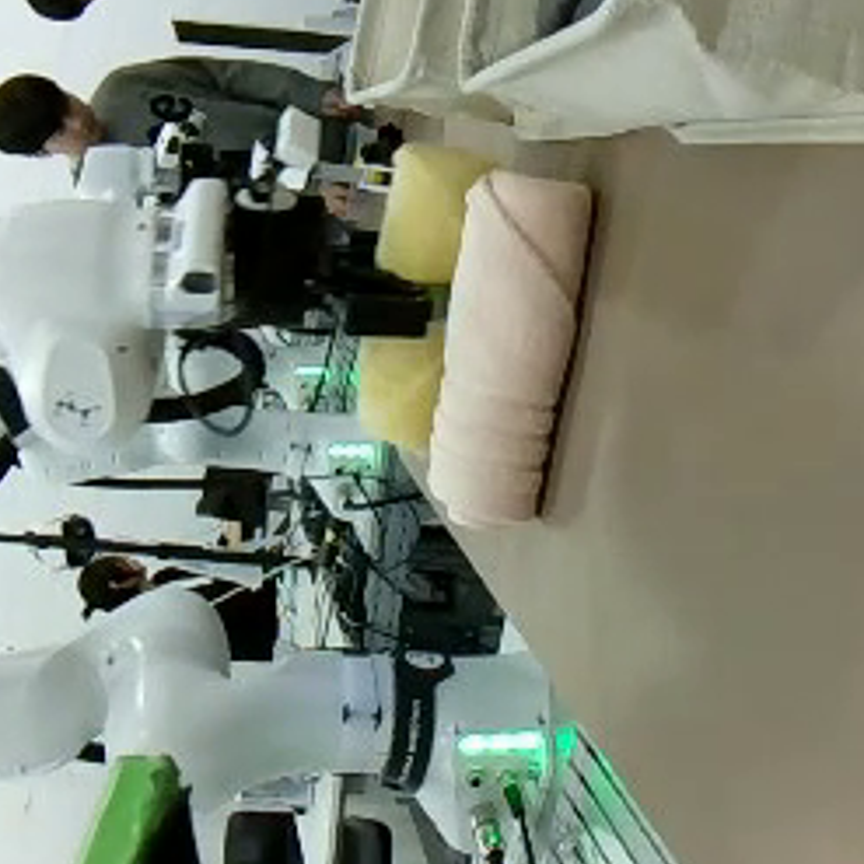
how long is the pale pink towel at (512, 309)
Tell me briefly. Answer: In real life, the pale pink towel at (512, 309) is about 20.9 cm long.
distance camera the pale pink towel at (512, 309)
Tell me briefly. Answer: Measured from the camera, the pale pink towel at (512, 309) is 73.1 cm away.
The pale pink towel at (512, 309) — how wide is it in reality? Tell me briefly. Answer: The pale pink towel at (512, 309) is roughly 7.3 cm across.
